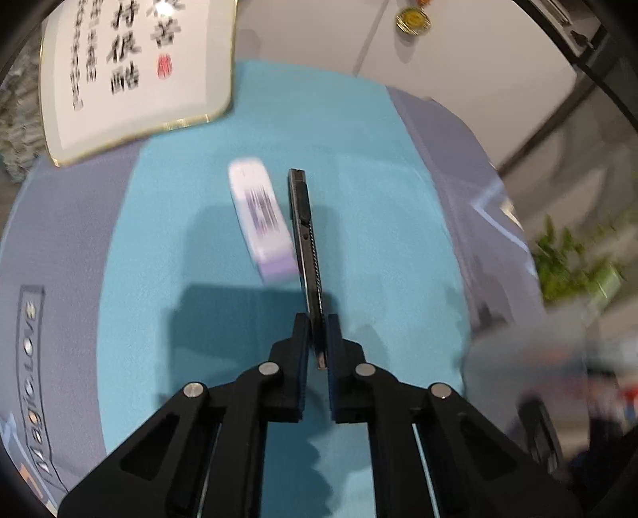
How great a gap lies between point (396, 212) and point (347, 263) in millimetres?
61

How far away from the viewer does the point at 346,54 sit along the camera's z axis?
0.354 metres

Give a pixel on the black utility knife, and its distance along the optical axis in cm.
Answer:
(306, 243), 13.1 cm

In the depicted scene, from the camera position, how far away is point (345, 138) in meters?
0.195

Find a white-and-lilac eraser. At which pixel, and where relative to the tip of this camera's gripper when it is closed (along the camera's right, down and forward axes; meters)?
[261,224], offset (-0.031, -0.054, -0.004)

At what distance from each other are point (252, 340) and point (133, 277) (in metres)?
0.080

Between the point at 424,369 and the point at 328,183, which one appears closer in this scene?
the point at 424,369

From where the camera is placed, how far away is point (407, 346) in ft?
0.450

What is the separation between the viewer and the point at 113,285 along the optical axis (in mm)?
105

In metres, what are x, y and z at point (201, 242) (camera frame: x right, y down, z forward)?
(-0.069, -0.010, 0.130)

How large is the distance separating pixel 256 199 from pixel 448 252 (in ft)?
0.480

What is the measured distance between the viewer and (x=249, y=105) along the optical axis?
0.611ft

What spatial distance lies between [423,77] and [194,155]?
0.501 m

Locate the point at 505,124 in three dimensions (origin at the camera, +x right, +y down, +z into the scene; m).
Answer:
(0.496, -0.364, 0.436)

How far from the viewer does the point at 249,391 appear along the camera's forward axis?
0.065 m

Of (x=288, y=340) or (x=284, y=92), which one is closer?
(x=288, y=340)

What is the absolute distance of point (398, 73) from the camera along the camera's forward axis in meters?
0.382

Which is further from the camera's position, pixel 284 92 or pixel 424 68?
pixel 424 68

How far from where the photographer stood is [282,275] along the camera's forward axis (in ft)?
0.410

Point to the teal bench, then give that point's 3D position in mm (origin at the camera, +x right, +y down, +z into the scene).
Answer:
(379, 207), at (43, -38, 172)
